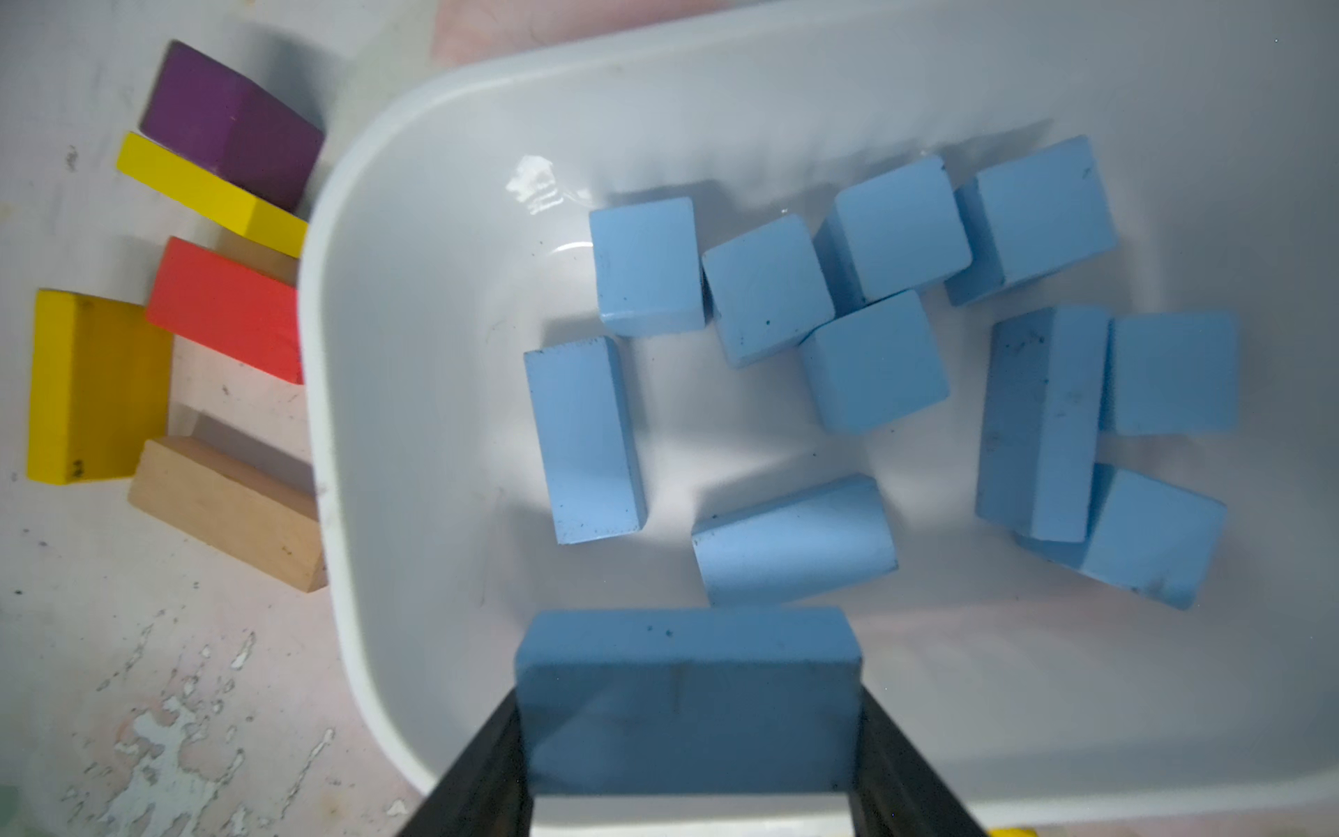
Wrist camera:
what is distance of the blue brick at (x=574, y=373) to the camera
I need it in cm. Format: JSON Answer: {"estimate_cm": 15.0}
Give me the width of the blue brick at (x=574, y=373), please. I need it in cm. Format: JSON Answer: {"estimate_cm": 2.9}
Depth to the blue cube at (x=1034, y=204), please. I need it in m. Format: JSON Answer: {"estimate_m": 0.127}
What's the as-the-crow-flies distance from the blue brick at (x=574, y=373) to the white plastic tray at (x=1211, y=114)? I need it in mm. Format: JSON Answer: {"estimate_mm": 178}
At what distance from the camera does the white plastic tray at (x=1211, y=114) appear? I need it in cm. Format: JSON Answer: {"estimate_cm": 11.7}
